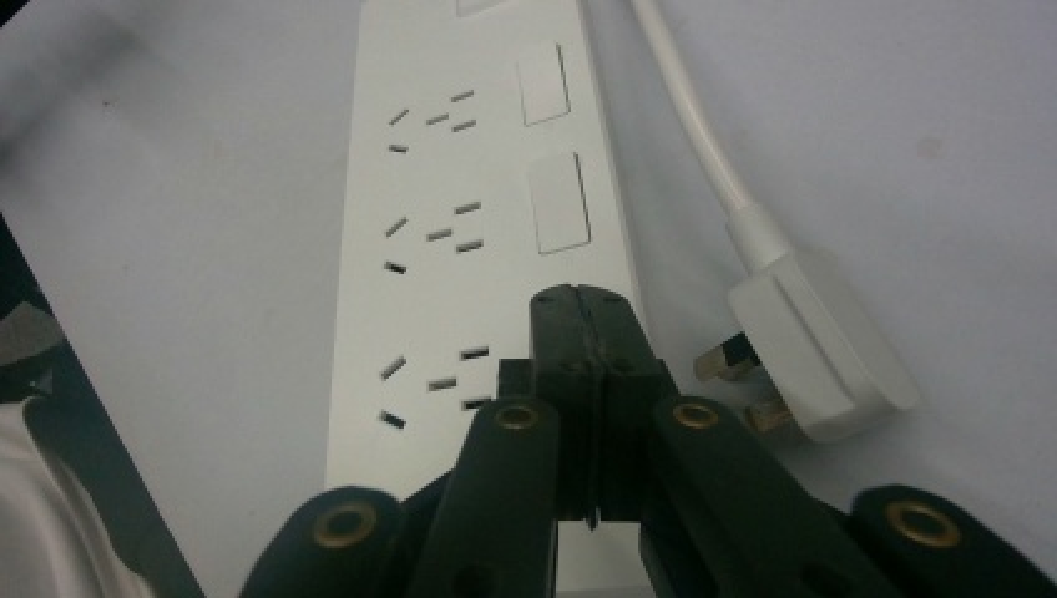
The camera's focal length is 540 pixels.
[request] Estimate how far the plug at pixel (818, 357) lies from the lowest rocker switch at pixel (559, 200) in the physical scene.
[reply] 74 mm.
